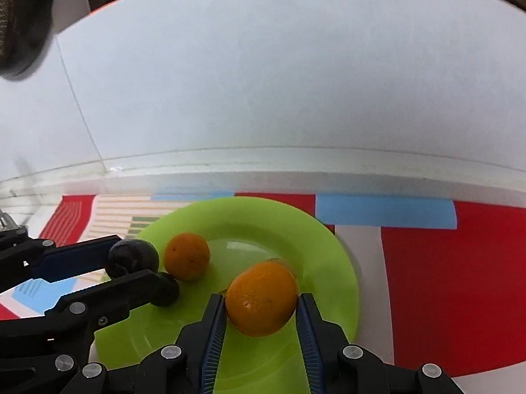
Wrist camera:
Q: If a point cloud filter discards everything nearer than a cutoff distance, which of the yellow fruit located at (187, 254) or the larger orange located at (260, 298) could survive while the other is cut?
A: The yellow fruit
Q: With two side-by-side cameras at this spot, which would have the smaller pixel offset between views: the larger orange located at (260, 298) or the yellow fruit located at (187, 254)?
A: The yellow fruit
